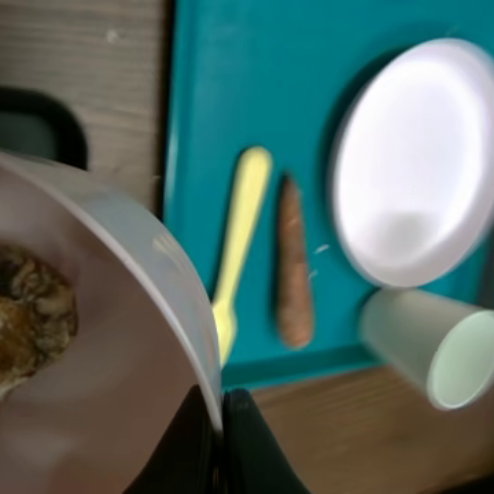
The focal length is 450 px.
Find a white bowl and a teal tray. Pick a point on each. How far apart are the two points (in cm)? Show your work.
White bowl: at (427, 136), depth ≈ 35.0 cm
Teal tray: at (277, 59), depth ≈ 28.2 cm
Difference in the image plane ≈ 13.1 cm
Depth difference = 35.0 - 28.2 = 6.8 cm
Distance = √(difference in the image plane² + depth difference²) = √(13.1² + 6.8²) = 14.8 cm
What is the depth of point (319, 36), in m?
0.29
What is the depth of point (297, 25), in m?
0.28
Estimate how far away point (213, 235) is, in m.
0.29
